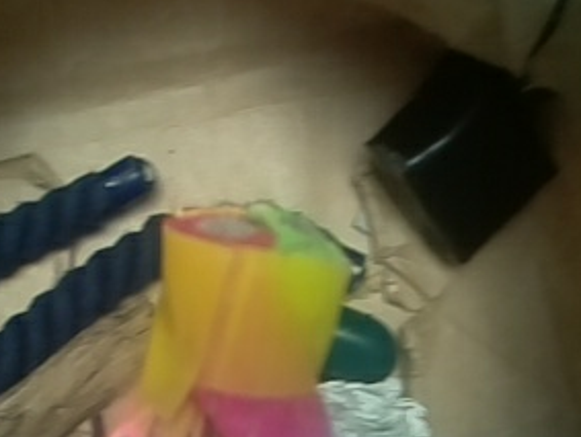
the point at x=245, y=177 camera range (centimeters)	21.4
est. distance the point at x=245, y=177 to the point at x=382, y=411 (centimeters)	8.3
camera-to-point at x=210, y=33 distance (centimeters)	20.9
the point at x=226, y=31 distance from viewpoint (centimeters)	21.0
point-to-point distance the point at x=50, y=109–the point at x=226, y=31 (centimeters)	6.0
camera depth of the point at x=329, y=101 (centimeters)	21.9
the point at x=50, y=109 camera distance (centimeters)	20.6
